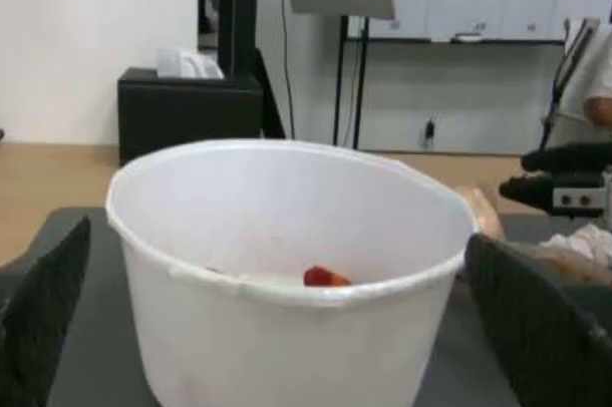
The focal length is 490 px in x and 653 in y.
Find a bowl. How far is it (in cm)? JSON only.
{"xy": [288, 311], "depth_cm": 22.9}
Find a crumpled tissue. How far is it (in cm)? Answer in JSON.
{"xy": [589, 243], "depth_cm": 45.8}
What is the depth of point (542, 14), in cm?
281.3
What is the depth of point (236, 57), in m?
0.945
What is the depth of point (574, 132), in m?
1.898
